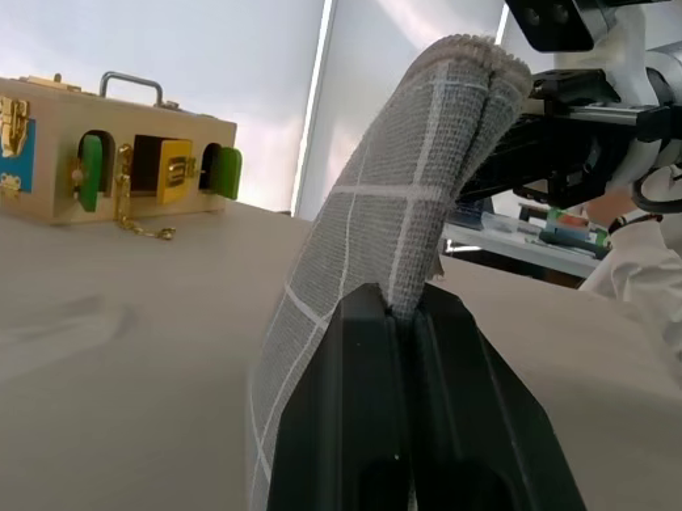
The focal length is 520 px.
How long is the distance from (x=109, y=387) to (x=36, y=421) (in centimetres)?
3.9

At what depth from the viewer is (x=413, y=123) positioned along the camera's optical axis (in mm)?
98

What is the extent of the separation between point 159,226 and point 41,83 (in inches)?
7.14

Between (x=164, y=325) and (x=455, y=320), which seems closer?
(x=455, y=320)

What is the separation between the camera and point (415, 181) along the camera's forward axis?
9.1cm

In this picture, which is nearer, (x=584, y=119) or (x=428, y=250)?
(x=428, y=250)

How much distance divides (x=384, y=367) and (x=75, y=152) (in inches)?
20.59

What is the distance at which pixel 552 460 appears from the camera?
0.060m

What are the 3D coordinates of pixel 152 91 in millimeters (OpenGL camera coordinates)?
(-245, 214, -676)

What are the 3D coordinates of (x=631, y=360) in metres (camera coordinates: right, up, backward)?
(0.248, -0.090, -0.437)

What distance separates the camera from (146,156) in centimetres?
59.7

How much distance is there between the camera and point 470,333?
75 mm

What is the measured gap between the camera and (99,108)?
51.4 centimetres

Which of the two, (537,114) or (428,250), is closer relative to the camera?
(428,250)

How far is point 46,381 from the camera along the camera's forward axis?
23.8 centimetres

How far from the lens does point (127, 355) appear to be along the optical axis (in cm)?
27.7

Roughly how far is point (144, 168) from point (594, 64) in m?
0.488

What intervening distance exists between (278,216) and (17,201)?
0.366m

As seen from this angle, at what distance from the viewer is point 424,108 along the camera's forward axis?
3.76 inches

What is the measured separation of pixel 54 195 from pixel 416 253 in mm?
506

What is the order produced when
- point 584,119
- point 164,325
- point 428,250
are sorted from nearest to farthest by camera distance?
1. point 428,250
2. point 584,119
3. point 164,325

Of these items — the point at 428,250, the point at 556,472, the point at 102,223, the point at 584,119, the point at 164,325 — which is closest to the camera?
the point at 556,472

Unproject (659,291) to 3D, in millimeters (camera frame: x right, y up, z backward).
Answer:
(544, -62, -878)
